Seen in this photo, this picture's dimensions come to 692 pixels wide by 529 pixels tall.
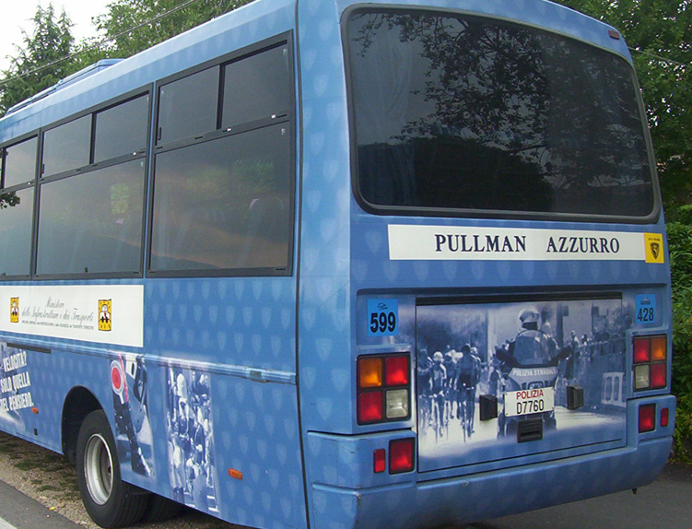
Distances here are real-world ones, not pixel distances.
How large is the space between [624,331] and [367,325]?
1887 millimetres

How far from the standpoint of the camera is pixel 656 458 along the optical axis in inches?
203

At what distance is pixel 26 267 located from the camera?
712cm

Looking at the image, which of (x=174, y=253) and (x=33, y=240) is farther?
(x=33, y=240)

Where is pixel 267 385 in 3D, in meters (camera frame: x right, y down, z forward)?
(-0.39, 0.60, 4.28)

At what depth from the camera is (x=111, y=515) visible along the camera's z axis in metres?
5.89

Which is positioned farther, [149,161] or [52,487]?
[52,487]

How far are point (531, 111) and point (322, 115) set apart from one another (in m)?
1.32

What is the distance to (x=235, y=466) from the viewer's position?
14.8 ft

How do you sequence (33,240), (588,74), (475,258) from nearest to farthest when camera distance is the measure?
(475,258)
(588,74)
(33,240)

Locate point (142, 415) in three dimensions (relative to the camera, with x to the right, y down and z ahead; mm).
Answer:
(-1284, 950, 5377)

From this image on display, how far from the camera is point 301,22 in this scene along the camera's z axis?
4304 mm

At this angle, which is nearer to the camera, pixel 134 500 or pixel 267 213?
pixel 267 213

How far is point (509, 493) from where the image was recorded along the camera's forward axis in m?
4.46

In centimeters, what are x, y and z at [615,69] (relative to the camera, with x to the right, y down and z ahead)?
(165, -119, 539)

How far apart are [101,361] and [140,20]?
30976 mm

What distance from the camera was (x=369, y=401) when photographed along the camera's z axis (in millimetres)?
3952

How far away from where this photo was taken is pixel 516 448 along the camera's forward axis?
4517mm

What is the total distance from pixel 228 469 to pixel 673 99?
60.6 feet

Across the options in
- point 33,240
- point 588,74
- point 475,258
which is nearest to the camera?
point 475,258

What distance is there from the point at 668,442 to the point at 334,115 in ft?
9.42

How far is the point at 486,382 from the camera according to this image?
14.5 ft

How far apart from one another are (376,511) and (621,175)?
262 centimetres
